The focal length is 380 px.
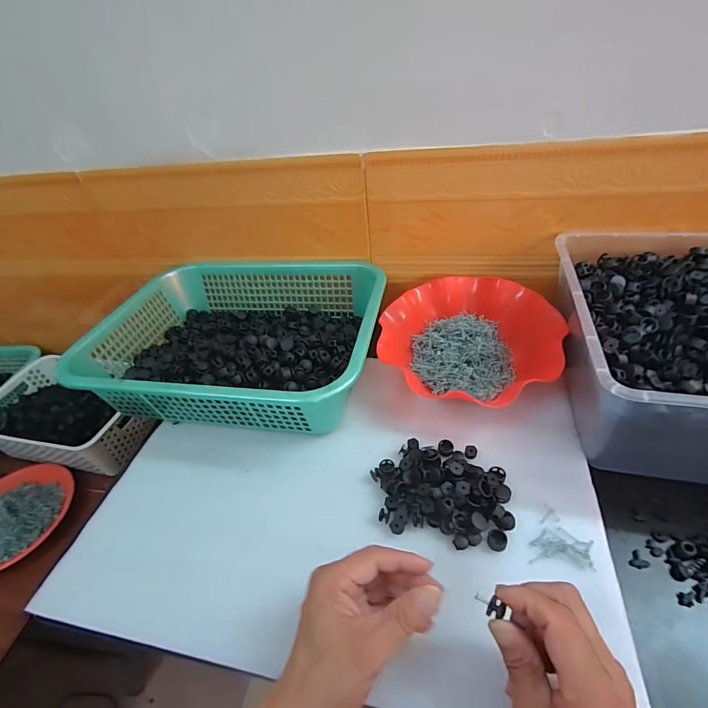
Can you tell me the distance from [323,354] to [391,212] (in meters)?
0.241

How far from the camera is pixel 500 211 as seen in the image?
0.523 meters

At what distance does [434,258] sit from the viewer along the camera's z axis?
0.589m

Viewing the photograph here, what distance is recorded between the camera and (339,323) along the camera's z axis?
24.60 inches

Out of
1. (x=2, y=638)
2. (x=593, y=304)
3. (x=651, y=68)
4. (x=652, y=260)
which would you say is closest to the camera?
(x=593, y=304)

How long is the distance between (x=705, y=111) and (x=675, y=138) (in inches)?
22.79

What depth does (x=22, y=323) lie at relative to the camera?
1.163 metres

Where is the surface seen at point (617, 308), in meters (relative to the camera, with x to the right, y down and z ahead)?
(0.283, -0.049, 0.411)

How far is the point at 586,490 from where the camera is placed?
38.4 cm

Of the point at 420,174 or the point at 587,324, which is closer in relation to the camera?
the point at 587,324

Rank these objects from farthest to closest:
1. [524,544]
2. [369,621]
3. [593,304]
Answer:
[593,304]
[524,544]
[369,621]

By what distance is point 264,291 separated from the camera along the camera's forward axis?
0.665m

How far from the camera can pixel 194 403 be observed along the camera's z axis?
45.6 centimetres

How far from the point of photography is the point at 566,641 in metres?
0.222

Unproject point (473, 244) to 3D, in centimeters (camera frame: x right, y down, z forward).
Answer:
(17.5, -16.1, 56.1)

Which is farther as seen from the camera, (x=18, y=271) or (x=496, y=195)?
(x=18, y=271)

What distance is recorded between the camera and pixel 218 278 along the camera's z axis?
671 mm

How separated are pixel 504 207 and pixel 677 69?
671 millimetres

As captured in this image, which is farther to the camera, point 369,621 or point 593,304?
point 593,304

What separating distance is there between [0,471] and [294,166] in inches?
33.35

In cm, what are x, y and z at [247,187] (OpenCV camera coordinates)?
(-16.1, -25.2, 57.8)

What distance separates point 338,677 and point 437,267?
51.1cm

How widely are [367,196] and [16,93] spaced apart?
76.4 cm
